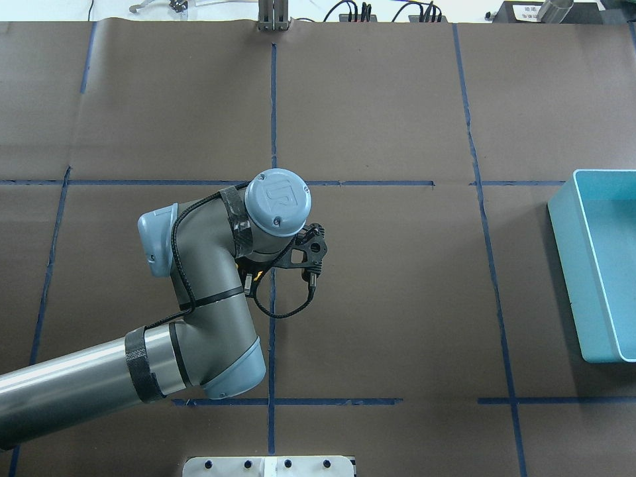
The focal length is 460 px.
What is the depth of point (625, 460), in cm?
73.5
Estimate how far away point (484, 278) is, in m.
0.833
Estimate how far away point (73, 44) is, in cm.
101.7
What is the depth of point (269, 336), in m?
0.792
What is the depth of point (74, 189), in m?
0.891
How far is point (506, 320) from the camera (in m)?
0.805
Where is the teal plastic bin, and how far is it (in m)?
(631, 243), 0.855 m
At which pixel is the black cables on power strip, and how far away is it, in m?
(434, 14), 1.132 m
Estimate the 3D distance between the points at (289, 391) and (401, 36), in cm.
79.0
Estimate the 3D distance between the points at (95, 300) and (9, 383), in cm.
35.1
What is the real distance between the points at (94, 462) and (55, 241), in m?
0.389
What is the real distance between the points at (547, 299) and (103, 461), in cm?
79.2
